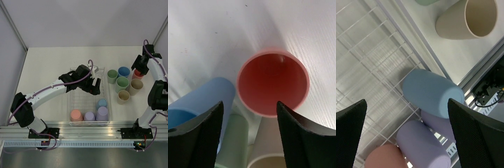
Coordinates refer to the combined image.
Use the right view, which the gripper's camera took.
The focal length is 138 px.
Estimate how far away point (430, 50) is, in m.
0.315
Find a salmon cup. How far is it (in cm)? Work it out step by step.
Location: (385, 157)
Opposite edges: (368, 155), (403, 155)
Size in pixels = 403 − 368 = 35 px
Real size ≈ 7.2 cm
Depth = focal length × real size ÷ size in pixels = 138 × 7.2 ÷ 35 = 28.4 cm
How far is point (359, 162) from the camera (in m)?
0.305
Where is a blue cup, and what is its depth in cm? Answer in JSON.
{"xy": [431, 94], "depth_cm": 20.9}
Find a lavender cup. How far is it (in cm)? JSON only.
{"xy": [421, 145], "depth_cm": 24.8}
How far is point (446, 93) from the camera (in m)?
0.200
